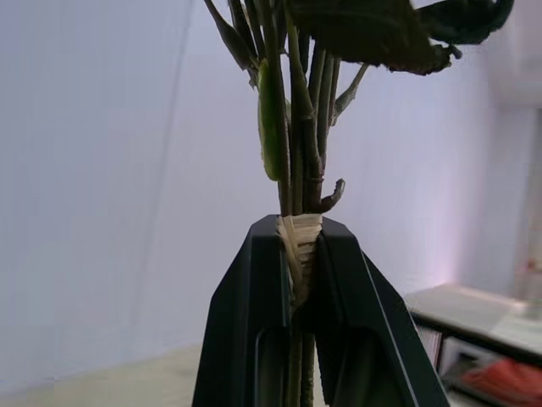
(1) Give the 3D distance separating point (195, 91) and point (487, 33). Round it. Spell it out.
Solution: fifty-six centimetres
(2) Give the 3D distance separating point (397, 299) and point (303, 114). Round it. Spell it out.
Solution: five centimetres
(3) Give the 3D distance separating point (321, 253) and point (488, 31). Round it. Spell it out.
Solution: seven centimetres
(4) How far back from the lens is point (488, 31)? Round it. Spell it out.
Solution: eight centimetres
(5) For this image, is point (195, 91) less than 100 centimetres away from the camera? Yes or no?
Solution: yes
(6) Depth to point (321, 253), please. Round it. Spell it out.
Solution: eight centimetres
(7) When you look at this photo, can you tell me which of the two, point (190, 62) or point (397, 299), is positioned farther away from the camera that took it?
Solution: point (190, 62)
